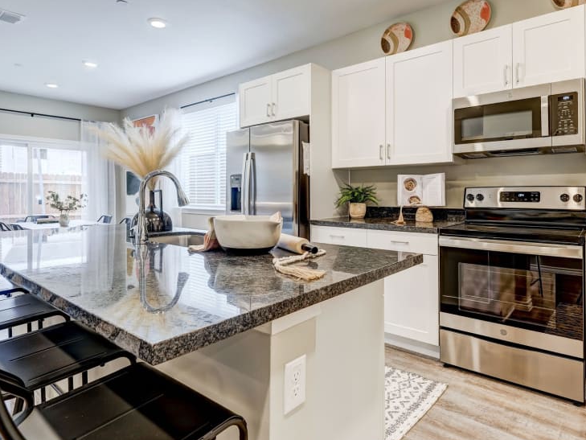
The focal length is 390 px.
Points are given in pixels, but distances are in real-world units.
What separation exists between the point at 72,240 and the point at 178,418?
1353 millimetres

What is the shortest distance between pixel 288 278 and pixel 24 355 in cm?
88

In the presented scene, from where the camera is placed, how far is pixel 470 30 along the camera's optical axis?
9.33 feet

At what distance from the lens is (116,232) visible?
2.25m

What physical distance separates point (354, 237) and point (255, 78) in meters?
2.50

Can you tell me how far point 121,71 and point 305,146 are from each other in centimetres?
283

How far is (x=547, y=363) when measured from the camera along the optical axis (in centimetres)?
217

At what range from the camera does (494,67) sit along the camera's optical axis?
254cm

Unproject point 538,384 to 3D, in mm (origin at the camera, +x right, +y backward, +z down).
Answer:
(1377, -2209, 916)

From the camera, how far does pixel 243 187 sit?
3.68 metres

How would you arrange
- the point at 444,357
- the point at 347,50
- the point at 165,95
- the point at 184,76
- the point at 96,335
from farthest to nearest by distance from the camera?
the point at 165,95 > the point at 184,76 > the point at 347,50 > the point at 444,357 > the point at 96,335

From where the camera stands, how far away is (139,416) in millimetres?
903

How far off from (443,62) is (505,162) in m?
0.86

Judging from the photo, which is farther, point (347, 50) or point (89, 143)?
point (89, 143)

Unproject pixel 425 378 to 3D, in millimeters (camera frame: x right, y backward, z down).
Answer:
(814, -2417, 966)

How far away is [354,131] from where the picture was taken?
3.33m

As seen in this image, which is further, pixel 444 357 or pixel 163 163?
pixel 444 357

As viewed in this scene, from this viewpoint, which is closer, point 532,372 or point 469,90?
point 532,372

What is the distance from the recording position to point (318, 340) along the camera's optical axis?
1.19 metres

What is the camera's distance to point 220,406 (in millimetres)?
919

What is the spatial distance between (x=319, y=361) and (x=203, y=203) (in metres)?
4.33

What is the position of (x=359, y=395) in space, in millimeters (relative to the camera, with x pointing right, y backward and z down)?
(240, -1423, 627)

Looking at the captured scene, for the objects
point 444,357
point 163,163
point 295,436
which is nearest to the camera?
point 295,436
